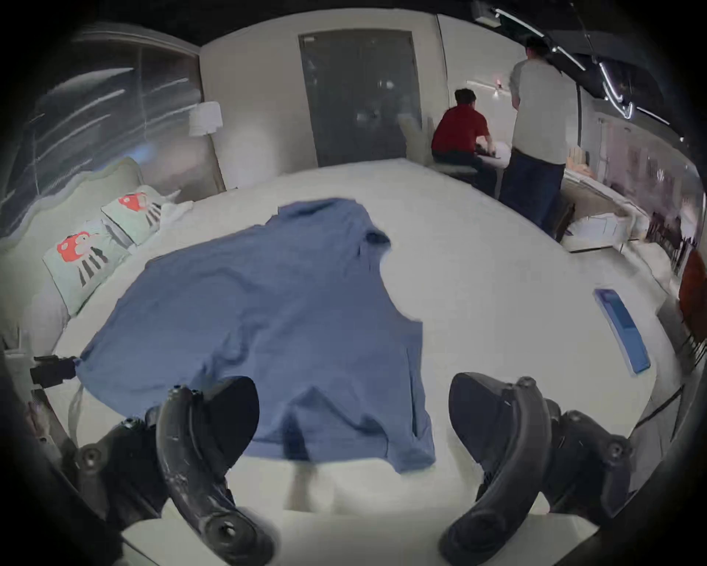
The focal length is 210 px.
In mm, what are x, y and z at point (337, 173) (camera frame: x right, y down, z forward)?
(-75, -509, 880)

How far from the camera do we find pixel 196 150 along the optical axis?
5.471 ft

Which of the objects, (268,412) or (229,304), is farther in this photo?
(229,304)

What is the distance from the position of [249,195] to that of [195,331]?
2.539ft

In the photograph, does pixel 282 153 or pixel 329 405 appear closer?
pixel 329 405

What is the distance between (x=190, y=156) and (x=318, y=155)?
1585 millimetres

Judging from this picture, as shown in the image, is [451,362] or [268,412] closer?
[268,412]

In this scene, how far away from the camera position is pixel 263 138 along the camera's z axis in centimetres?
206.1

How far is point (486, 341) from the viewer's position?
0.568ft

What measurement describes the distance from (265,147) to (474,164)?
2358 millimetres

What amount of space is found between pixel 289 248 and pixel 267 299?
11.0 centimetres

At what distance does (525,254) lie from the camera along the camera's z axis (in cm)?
27.1

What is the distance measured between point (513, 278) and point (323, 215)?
348 millimetres

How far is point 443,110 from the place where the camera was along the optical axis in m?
2.010

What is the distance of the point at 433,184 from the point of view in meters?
0.593

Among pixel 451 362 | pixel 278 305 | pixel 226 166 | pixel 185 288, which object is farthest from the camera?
pixel 226 166

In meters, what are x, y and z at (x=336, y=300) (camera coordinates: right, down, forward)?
(-0.019, 0.019, 0.230)

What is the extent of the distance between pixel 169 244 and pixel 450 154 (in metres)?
1.761

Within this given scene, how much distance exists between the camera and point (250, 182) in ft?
7.729

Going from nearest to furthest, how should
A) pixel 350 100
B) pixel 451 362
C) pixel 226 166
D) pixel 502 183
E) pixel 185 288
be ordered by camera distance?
1. pixel 451 362
2. pixel 185 288
3. pixel 502 183
4. pixel 350 100
5. pixel 226 166

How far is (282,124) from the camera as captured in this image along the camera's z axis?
6.577ft

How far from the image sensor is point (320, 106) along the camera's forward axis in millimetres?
1941

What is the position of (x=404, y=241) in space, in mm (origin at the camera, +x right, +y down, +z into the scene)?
(80, -66, 320)
